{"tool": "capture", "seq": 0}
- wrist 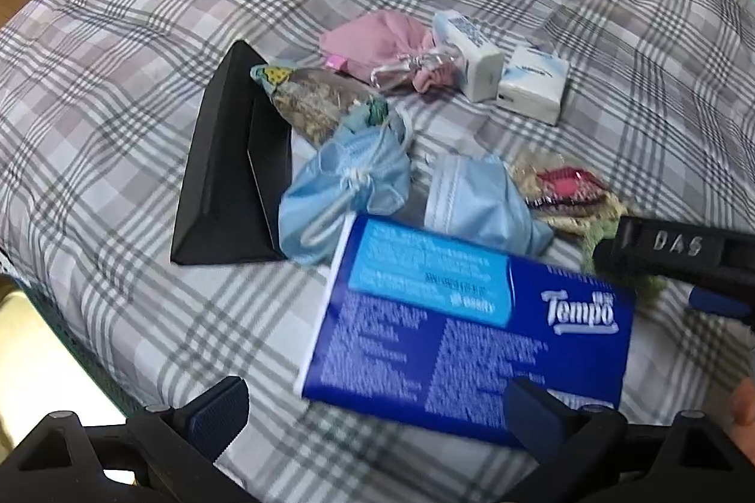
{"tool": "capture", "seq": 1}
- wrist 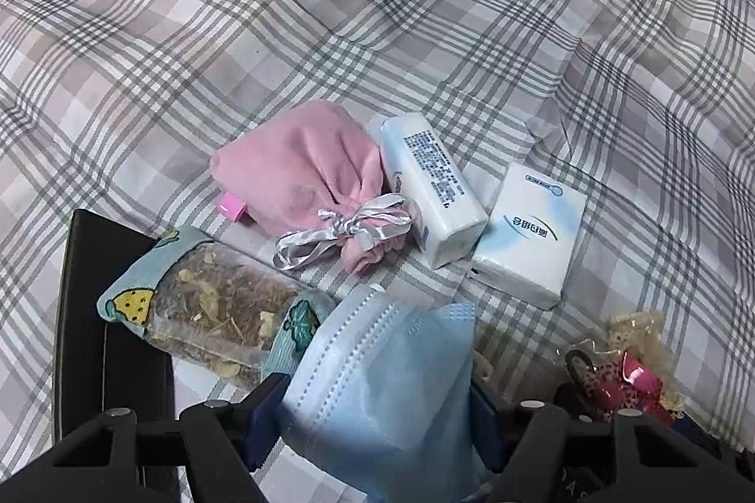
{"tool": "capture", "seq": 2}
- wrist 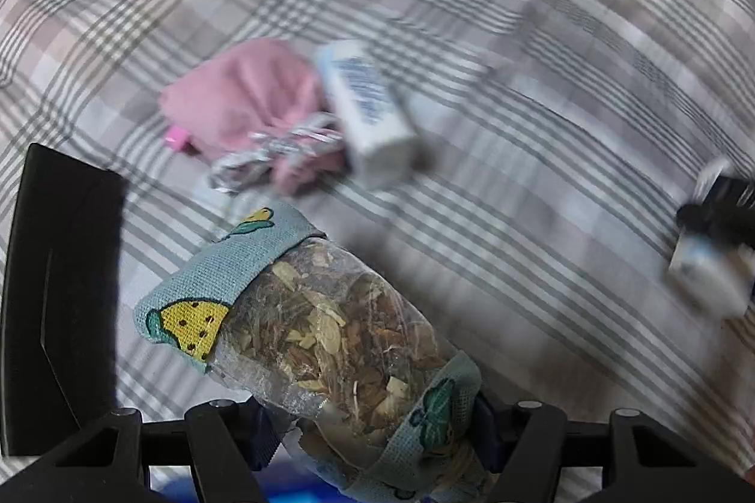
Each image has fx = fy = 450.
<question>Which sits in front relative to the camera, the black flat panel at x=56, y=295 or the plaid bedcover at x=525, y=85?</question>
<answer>The black flat panel.</answer>
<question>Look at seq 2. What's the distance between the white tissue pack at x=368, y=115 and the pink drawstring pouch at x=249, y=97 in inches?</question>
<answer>Around 2.6 inches.</answer>
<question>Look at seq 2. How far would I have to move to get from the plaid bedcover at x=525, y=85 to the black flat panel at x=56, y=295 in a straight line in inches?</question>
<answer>Around 12.3 inches.</answer>
